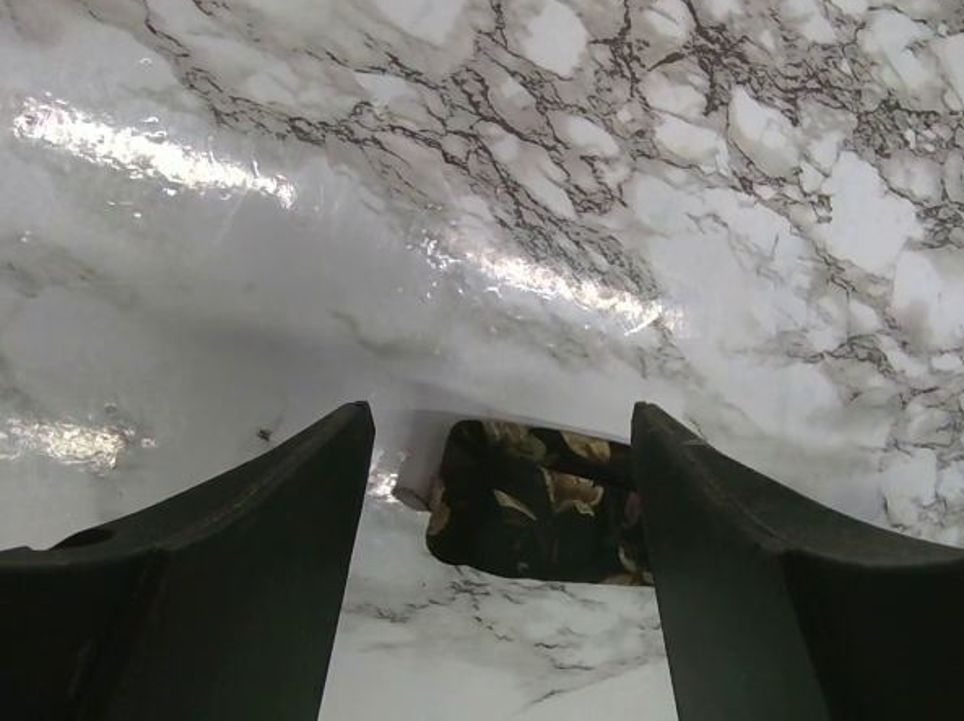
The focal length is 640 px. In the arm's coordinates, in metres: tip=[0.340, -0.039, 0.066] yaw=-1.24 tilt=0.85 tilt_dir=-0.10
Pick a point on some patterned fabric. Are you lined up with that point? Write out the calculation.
Patterned fabric: pixel (532, 502)
Spot straight below the gripper: (432, 382)
Gap right in the picture ≈ 0.032 m
Gap up in the picture ≈ -0.043 m
Picture right, in the arm's axes = (cos(yaw), sin(yaw)) = (cos(-1.24), sin(-1.24)) = (0.325, -0.946)
Picture up, in the arm's axes = (-sin(yaw), cos(yaw)) = (0.946, 0.325)
Move = gap right × picture right + gap up × picture up = 0.032 × (0.325, -0.946) + (-0.043) × (0.946, 0.325) = (-0.030, -0.044) m
New position = tip + move = (0.340, -0.039) + (-0.030, -0.044) = (0.310, -0.083) m
Length of the move = √((-0.030)² + (-0.044)²) = 0.053 m
Lined up (within 0.02 m)? 0.053 ≥ 0.02, so no
